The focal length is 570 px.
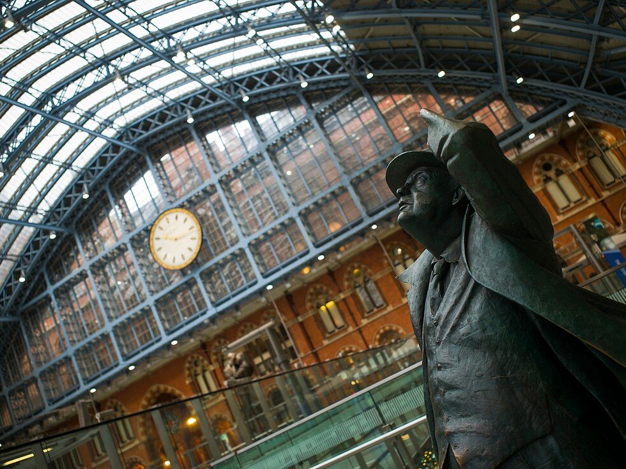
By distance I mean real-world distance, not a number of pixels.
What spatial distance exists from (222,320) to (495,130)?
13389 mm

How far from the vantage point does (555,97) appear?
19.2m

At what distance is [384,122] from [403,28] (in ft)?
12.1

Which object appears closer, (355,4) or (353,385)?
(353,385)

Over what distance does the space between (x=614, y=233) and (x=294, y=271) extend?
1183 cm

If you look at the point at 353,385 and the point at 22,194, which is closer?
the point at 353,385

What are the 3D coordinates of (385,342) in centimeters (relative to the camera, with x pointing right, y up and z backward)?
(296, -441, -2330)

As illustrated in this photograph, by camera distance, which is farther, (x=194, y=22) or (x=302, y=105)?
(x=302, y=105)

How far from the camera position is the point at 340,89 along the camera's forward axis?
2313 cm

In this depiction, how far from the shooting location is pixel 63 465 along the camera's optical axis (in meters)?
4.02

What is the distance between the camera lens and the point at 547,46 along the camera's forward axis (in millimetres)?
17472

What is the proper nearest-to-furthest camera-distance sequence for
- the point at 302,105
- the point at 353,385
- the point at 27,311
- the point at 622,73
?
1. the point at 353,385
2. the point at 622,73
3. the point at 302,105
4. the point at 27,311

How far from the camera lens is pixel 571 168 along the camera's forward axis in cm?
2180

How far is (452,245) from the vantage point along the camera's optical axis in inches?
99.7

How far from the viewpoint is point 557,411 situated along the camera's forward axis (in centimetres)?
209

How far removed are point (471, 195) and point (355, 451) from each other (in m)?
3.68

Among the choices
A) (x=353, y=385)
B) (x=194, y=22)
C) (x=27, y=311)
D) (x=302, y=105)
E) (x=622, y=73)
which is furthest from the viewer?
(x=27, y=311)

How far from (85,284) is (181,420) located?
2351 centimetres

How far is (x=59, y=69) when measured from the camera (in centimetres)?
2078

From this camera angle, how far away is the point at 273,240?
75.7 ft

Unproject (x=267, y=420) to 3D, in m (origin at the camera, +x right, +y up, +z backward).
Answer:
(-0.61, -2.47, -7.50)

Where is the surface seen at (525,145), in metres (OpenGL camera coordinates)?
(8.13, 3.40, -21.97)

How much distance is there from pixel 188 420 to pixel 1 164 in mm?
20224
